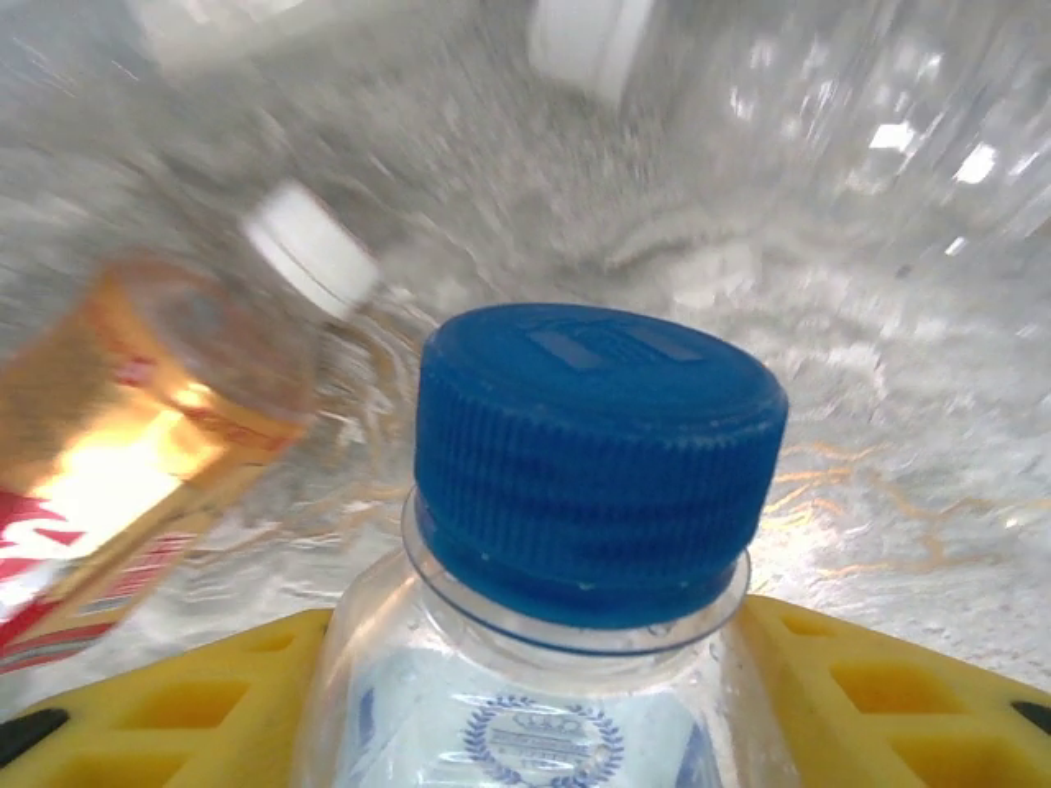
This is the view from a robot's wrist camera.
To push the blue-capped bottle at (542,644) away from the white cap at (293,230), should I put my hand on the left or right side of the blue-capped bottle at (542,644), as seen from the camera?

Left

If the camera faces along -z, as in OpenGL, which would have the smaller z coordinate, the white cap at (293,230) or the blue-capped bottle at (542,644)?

The white cap

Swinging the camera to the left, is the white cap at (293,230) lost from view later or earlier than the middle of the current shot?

Later

